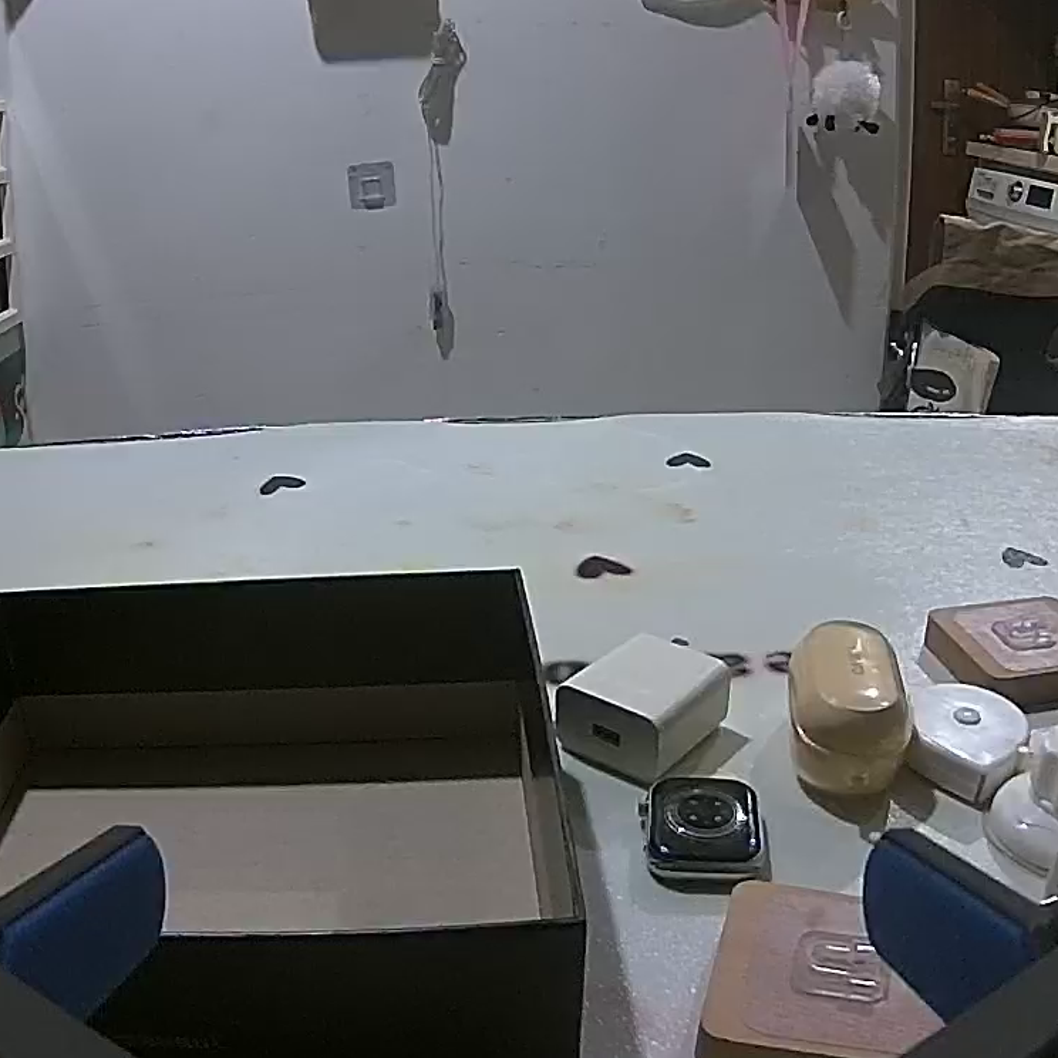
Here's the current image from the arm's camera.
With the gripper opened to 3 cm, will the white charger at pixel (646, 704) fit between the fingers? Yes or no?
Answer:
No.
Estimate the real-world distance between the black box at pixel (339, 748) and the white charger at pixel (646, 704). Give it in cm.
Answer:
11.3
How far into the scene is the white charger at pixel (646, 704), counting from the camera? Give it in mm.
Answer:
367
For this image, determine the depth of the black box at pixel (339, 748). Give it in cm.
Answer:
38.4
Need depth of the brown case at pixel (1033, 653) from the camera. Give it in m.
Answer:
0.412
